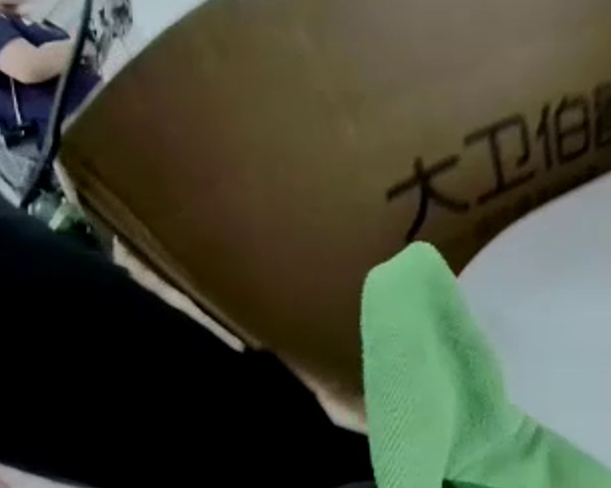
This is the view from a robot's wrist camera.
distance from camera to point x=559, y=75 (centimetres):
24
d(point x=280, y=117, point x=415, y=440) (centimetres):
25
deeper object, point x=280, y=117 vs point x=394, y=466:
point x=280, y=117
